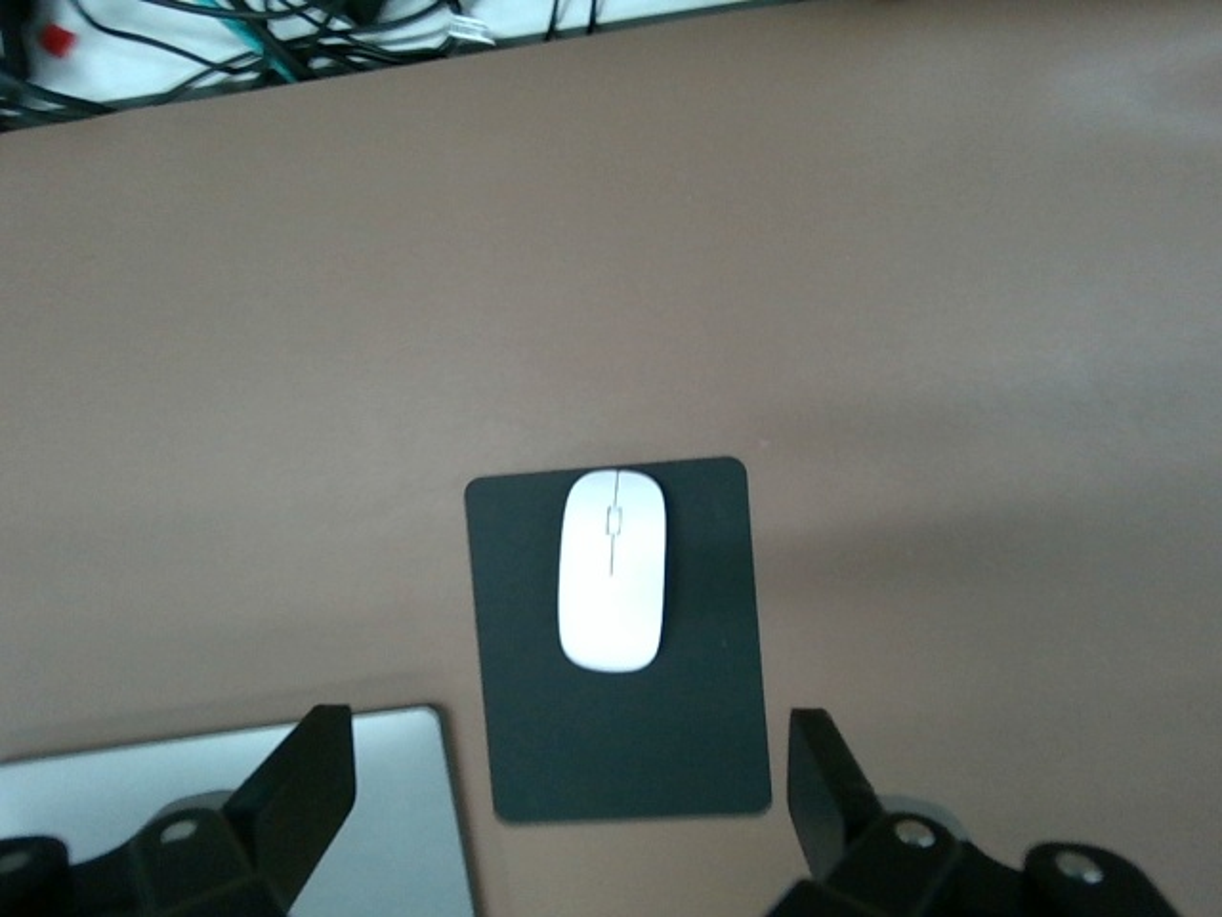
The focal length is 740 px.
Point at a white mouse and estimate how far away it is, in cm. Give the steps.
Position in the image: (613, 535)
Edges: (607, 671), (616, 471)
Size in pixels = √((616 - 607)² + (671 - 471)²) = 200 px
True size ≈ 11.1 cm
Depth = focal length · true size / size in pixels = 740 · 11.1 / 200 = 41.1 cm
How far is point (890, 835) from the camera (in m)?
0.10
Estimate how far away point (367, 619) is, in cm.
43.8
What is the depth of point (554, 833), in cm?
43.3
